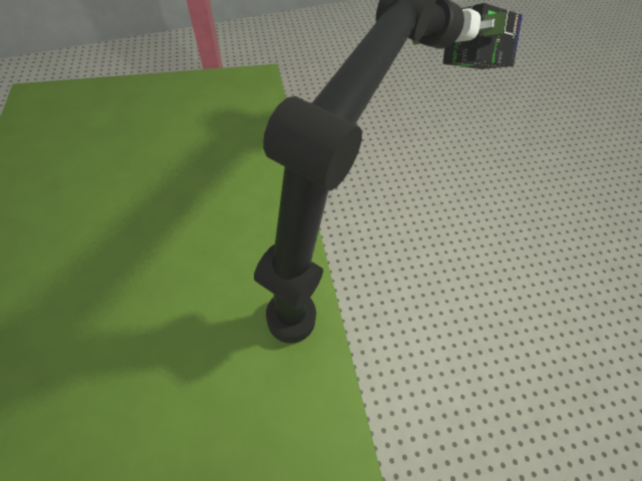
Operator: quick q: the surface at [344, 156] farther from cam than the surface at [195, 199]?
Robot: No
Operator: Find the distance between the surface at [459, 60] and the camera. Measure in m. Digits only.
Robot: 0.618
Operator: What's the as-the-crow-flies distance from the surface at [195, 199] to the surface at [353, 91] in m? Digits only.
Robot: 0.420
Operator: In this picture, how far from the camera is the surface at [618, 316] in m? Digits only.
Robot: 1.314
